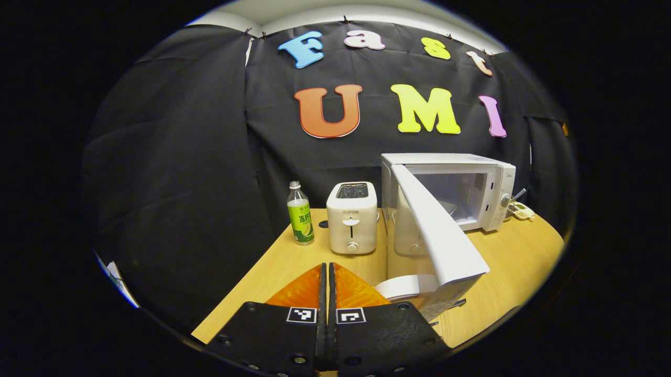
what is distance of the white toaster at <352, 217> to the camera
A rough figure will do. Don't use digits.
Thirty-seven centimetres.
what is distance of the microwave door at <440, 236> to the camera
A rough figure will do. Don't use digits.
Ten centimetres.
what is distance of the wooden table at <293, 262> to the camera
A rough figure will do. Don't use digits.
Thirty-nine centimetres.
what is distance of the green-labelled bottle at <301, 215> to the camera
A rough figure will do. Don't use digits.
Forty-four centimetres.
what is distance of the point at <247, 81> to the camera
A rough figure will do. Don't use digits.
Sixty centimetres.
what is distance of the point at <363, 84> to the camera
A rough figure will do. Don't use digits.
Sixty-two centimetres.
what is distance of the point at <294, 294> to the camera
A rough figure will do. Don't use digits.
Eight centimetres.
